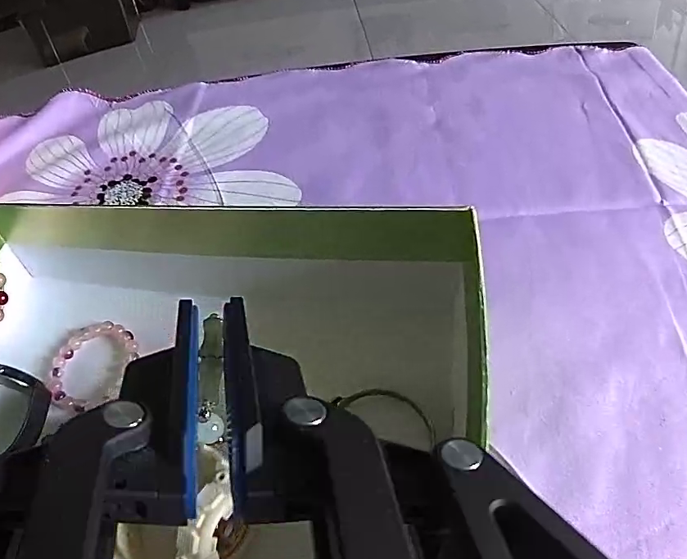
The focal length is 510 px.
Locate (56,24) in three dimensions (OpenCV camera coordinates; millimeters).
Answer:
(-949, -854, 1339)

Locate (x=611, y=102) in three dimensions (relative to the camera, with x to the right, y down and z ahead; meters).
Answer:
(0.234, -0.130, 0.363)

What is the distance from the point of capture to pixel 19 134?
1.303ft

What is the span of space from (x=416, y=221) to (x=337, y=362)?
0.081m

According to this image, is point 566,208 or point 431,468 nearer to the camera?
point 431,468

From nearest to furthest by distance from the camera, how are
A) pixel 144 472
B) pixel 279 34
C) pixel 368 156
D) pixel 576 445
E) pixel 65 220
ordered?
pixel 144 472, pixel 576 445, pixel 65 220, pixel 368 156, pixel 279 34

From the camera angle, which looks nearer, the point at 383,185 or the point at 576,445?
the point at 576,445

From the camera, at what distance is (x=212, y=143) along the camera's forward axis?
37.1 centimetres

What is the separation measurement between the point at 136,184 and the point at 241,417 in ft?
1.025

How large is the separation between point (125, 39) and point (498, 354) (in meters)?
1.661

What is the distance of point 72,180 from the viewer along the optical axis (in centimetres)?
36.0

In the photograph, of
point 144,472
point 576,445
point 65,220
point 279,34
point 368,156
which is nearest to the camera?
point 144,472

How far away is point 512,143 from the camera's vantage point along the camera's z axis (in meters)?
0.342

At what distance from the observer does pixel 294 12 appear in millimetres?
1451

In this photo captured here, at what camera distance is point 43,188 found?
0.357 metres

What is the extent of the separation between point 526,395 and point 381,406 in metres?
0.073

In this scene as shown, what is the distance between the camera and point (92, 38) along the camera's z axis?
1.409 meters

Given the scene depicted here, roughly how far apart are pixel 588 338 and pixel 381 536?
0.742ft

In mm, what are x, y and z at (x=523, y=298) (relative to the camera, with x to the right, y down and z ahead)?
(101, 14, 269)

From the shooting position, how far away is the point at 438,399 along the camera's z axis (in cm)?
23.5

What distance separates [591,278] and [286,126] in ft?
0.816

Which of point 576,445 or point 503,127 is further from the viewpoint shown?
point 503,127

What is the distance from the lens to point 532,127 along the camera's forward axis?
13.87 inches
